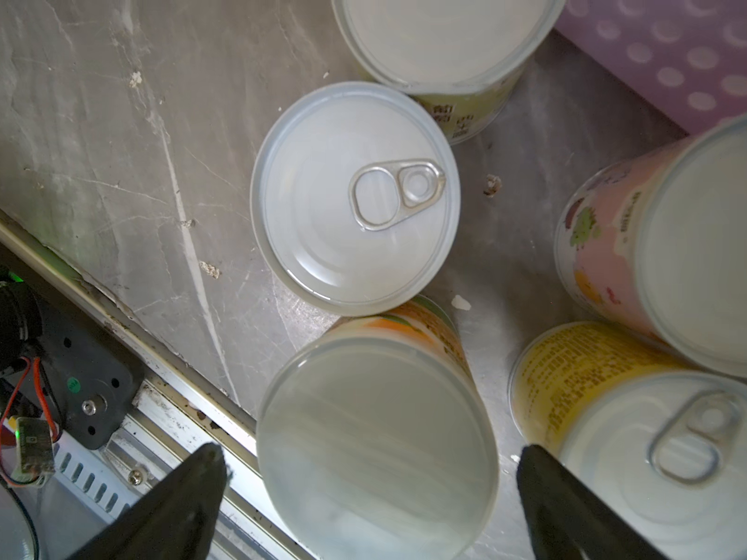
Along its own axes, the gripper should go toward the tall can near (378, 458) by 3 millimeters right and 2 millimeters up.
